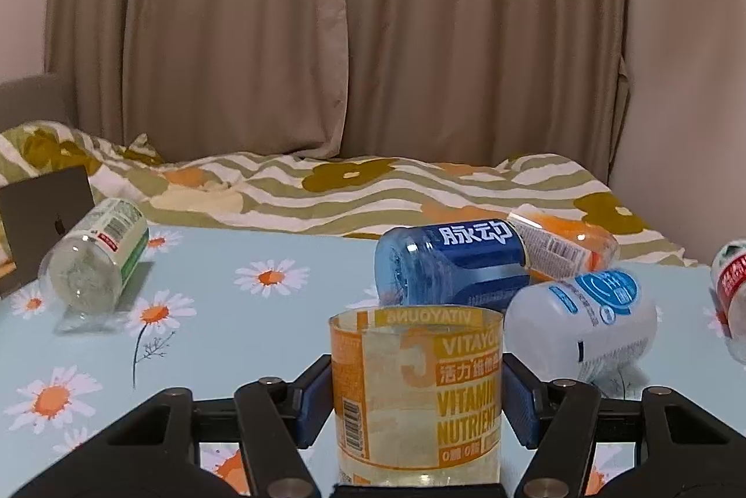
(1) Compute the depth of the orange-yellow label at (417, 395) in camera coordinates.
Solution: around 11.6 centimeters
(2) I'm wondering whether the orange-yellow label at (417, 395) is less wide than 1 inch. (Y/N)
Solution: N
